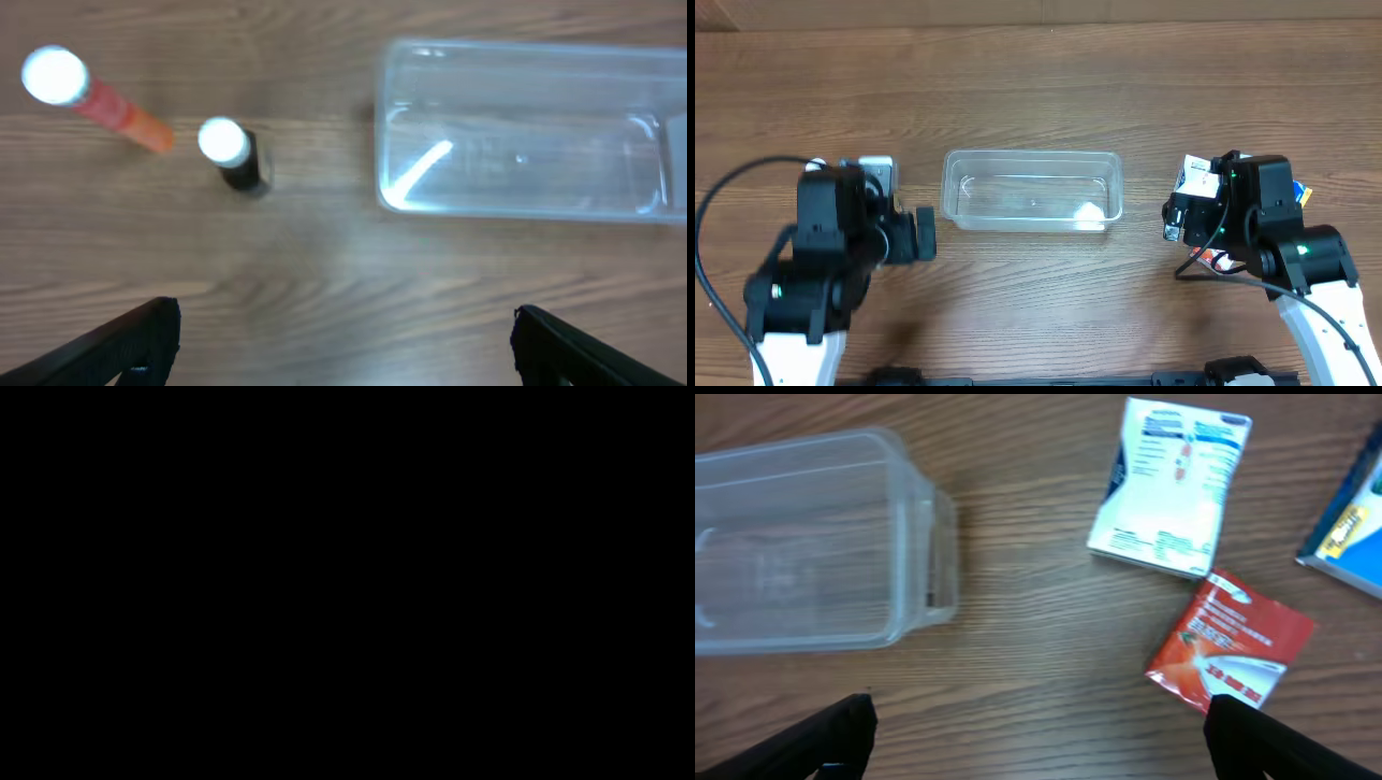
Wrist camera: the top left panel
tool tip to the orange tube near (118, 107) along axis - 183 mm
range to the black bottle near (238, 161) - 249 mm
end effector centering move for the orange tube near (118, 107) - 164 mm left, 17 mm up
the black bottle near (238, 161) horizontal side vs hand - Left
